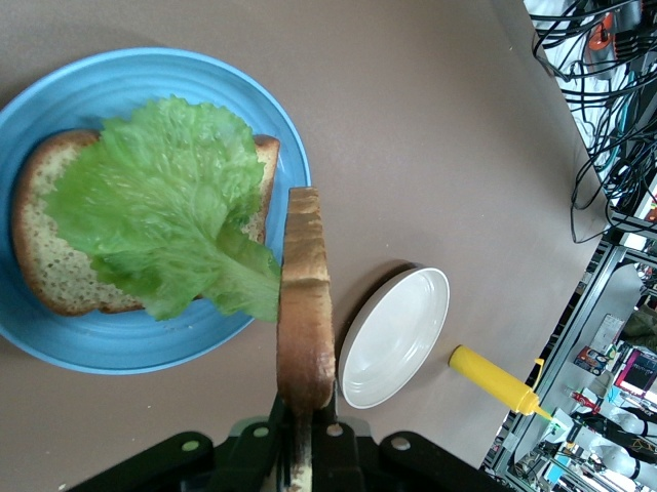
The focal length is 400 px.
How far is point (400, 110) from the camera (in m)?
0.374
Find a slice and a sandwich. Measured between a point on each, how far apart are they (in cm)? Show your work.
Slice: pixel (58, 272), depth ≈ 21.1 cm
Sandwich: pixel (171, 243), depth ≈ 22.5 cm
Difference in the image plane ≈ 5.8 cm
Depth difference = 22.5 − 21.1 = 1.4 cm
Total distance = √(difference in the image plane² + depth difference²) = √(5.8² + 1.4²) = 6.0 cm
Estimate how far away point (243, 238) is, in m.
0.246
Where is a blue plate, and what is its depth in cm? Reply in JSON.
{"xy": [97, 87], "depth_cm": 19.7}
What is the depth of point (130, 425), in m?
0.304
